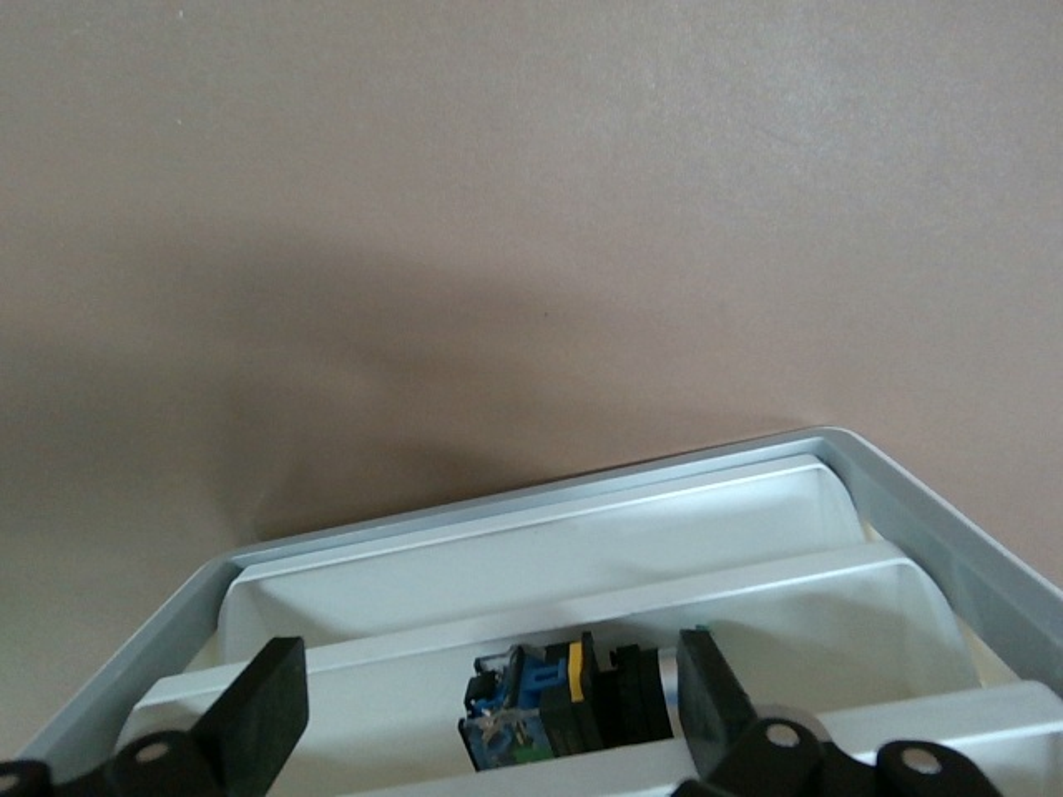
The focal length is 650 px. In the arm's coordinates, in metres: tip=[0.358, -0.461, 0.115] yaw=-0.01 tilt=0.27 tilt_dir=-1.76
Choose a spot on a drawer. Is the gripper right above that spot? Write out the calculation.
Drawer: pixel (548, 555)
Where the gripper would land: (524, 458)
Error right in the image ≈ 0.010 m
Error up in the image ≈ -0.032 m
Image right, in the arm's axes = (cos(yaw), sin(yaw)) = (cos(-0.01), sin(-0.01)) = (1.000, -0.010)
Image up, in the arm's axes = (-sin(yaw), cos(yaw)) = (0.010, 1.000)
Move = error right * image right + error up * image up = 0.010 * (1.000, -0.010) + (-0.032) * (0.010, 1.000) = (0.010, -0.032) m
Goal = tip + move = (0.358, -0.461) + (0.010, -0.032) = (0.368, -0.493) m
Length of the move = sqrt(0.010^2 + (-0.032)^2) = 0.034 m
Lined up (within 0.02 m)? 0.034 >= 0.02, so no
